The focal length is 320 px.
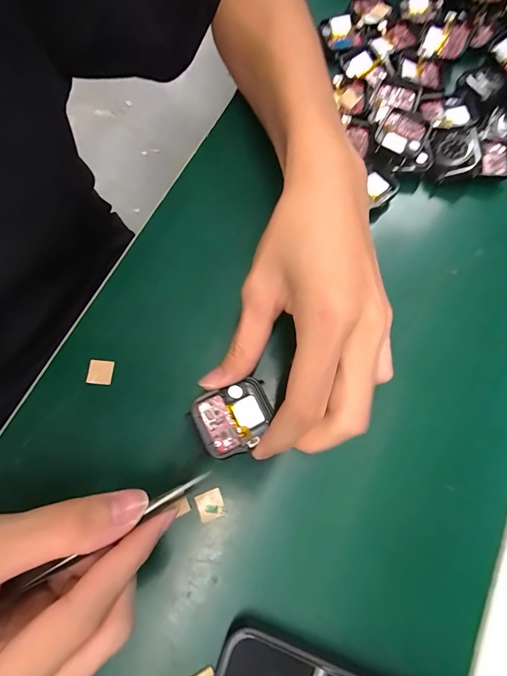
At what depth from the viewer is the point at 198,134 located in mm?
1340

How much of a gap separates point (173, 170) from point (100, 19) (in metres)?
1.29

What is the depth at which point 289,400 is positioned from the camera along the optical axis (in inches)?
5.90

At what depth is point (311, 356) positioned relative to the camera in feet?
0.47

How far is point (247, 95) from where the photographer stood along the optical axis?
0.817 feet

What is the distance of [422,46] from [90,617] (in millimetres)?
446

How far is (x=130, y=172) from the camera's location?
1.36 meters

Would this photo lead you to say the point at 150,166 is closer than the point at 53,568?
No

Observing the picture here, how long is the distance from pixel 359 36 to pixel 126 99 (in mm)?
1266

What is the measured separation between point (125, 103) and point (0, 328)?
1264 mm

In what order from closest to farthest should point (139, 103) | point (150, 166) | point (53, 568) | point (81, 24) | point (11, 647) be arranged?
1. point (11, 647)
2. point (53, 568)
3. point (81, 24)
4. point (139, 103)
5. point (150, 166)

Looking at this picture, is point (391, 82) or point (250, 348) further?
point (391, 82)

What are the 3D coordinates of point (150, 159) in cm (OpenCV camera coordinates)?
(-43.7, -76.0, 134.3)

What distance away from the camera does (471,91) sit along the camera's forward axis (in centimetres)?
25.7

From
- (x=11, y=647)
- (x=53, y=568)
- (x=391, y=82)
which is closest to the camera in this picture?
(x=11, y=647)

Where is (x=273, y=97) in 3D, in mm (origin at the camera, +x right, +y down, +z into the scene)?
(13, -158, 208)

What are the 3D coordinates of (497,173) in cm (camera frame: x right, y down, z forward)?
(18.6, -12.5, 24.1)

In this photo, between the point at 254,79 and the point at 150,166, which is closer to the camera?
the point at 254,79

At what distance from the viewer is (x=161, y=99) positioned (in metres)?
1.25

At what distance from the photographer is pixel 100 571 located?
0.436 feet

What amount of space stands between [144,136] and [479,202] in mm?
1412

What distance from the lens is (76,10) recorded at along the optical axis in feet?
0.69

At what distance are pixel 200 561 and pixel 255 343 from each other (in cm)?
12.8
